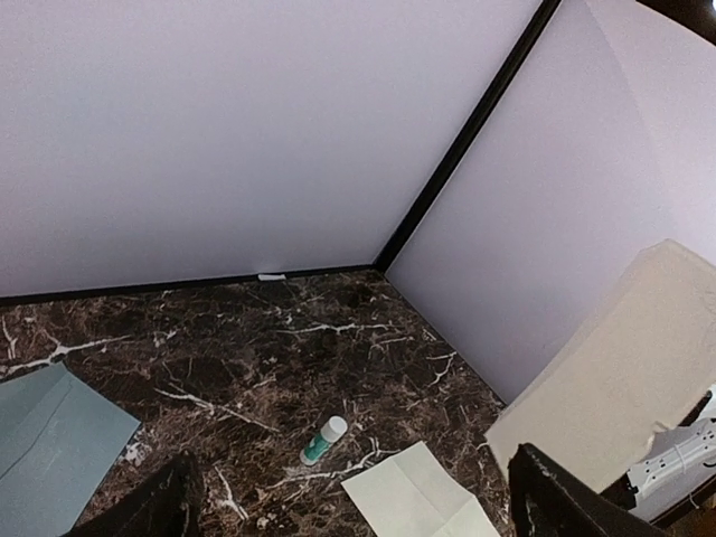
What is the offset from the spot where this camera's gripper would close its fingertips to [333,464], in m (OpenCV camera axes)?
(-0.022, 0.204, 0.372)

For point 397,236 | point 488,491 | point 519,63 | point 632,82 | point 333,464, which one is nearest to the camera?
point 333,464

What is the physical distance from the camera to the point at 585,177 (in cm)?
70.5

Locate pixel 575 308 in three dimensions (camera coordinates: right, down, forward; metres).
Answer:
(0.496, 0.083, 0.739)

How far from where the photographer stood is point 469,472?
0.56 m

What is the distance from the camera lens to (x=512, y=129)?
31.69 inches

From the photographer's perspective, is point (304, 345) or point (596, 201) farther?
point (596, 201)

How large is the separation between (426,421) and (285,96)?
0.57 meters

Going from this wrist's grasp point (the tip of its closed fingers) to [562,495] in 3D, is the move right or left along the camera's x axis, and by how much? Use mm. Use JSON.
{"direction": "right", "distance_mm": 43}

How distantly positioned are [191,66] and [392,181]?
20.79 inches

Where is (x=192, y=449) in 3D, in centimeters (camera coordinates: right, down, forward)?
(-17.9, 20.6, 38.5)

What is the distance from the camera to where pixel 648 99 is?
584 mm

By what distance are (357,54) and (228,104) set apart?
21.9 cm

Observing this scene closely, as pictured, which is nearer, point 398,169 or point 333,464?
point 333,464

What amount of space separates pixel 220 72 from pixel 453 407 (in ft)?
2.22

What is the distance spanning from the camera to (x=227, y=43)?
39.8 centimetres

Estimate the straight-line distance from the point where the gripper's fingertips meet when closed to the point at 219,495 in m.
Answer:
0.36

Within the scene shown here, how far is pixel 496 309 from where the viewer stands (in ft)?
2.83

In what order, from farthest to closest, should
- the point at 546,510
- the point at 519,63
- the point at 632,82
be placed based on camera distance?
the point at 519,63 → the point at 632,82 → the point at 546,510

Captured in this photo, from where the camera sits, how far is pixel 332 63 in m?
0.52

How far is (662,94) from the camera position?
0.56 meters

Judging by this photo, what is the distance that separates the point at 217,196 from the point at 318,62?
9.88 inches

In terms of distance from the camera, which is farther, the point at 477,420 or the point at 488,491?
the point at 477,420

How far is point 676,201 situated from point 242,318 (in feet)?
2.84

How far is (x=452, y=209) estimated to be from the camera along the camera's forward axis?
92.7 cm

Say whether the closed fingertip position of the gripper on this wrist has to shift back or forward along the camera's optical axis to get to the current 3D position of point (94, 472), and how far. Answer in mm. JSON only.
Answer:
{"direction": "forward", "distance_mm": 203}

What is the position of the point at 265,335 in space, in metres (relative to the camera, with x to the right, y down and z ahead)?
(-0.133, 0.104, 0.601)
